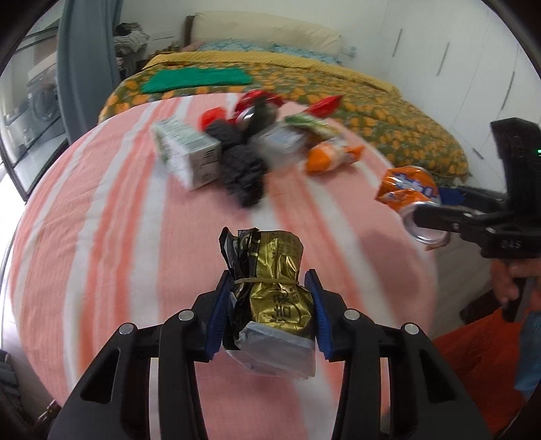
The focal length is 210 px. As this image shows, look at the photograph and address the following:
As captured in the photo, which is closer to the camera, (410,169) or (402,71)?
(410,169)

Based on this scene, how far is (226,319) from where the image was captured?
3.51 inches

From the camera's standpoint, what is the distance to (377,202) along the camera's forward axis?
25.3cm

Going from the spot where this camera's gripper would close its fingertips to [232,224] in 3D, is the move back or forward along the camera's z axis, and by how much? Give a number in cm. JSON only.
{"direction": "forward", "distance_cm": 6.2}

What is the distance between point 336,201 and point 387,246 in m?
0.081

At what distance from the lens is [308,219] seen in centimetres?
21.2

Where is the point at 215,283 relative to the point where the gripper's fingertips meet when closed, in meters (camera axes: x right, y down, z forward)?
(-0.042, 0.010, 0.023)

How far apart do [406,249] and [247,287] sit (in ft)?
0.682

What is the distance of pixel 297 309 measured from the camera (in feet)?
0.289

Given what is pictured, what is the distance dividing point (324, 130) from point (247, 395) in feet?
1.019

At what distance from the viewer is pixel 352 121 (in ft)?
1.854

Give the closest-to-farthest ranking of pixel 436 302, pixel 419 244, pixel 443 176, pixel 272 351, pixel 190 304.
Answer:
1. pixel 272 351
2. pixel 190 304
3. pixel 436 302
4. pixel 419 244
5. pixel 443 176

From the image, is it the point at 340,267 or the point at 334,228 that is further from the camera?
the point at 334,228

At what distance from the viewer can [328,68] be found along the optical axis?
103.7cm

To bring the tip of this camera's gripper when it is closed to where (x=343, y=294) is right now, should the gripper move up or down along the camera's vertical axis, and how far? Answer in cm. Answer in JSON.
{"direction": "down", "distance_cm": 2.3}

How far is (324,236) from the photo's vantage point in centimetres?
20.1

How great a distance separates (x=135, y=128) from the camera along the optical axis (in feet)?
0.964

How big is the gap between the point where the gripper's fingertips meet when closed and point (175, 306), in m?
0.074

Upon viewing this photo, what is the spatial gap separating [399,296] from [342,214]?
0.365 feet

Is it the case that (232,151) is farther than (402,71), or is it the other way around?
(402,71)

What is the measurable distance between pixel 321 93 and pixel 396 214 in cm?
53.3

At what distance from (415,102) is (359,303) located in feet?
8.083

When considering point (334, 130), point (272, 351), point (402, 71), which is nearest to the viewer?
point (272, 351)

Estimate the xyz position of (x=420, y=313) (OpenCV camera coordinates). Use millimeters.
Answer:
(155, 90, 157)

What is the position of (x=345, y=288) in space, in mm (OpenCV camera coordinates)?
(66, 54, 167)

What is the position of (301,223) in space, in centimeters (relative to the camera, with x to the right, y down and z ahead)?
(3.1, -0.3, 20.7)

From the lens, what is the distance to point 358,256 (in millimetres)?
191
